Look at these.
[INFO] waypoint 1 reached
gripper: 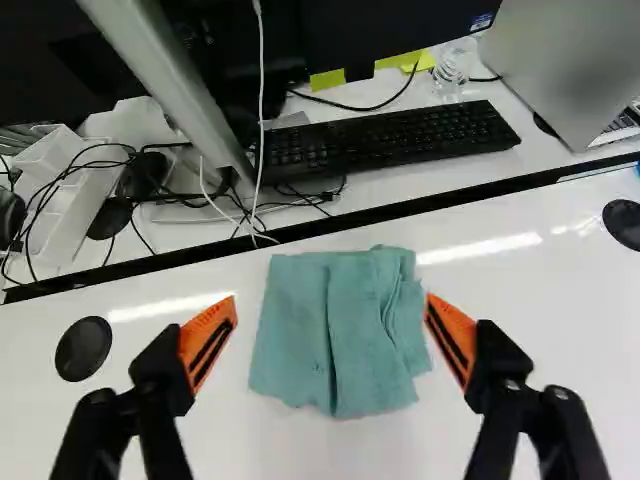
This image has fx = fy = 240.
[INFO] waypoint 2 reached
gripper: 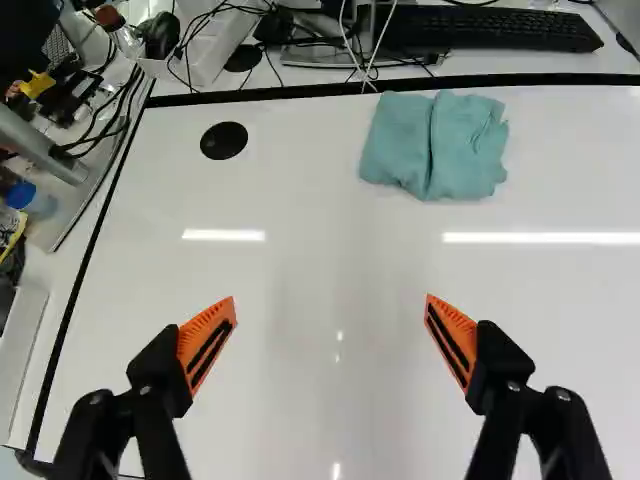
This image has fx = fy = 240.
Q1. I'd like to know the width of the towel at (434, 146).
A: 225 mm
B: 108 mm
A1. A

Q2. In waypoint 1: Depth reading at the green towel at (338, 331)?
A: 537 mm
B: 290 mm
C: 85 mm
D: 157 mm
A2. B

